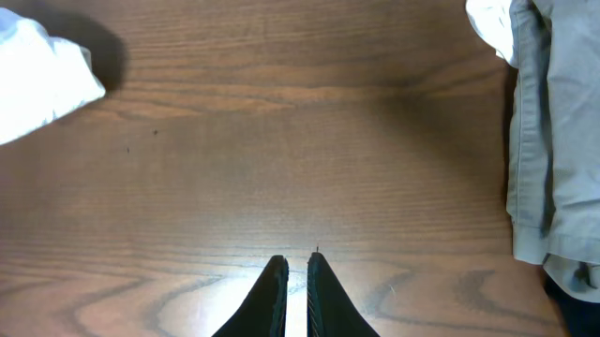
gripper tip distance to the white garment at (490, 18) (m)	0.353
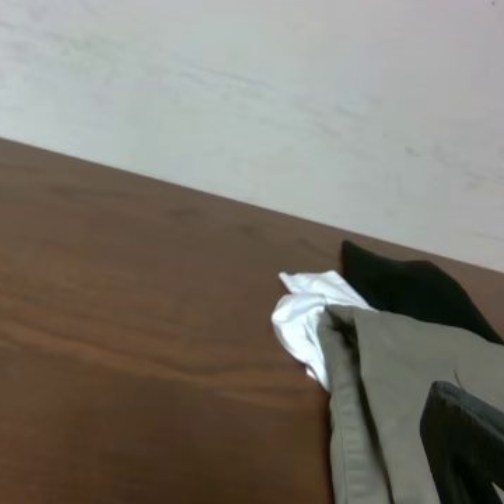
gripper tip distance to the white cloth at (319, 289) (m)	0.393
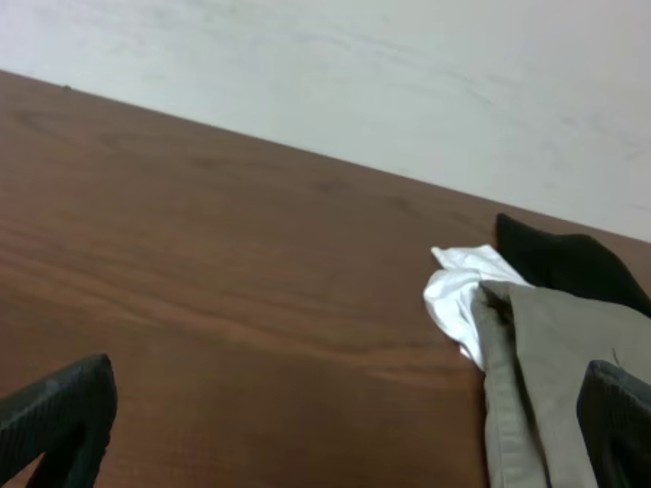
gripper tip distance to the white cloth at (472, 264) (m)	0.388
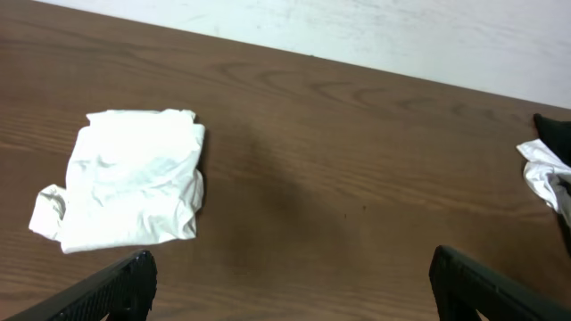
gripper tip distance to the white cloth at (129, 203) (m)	0.315
